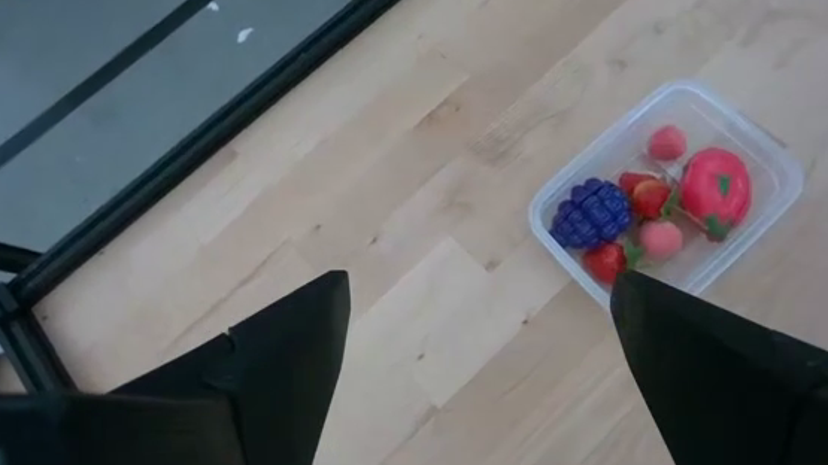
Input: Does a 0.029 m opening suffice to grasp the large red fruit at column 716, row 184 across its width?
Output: no
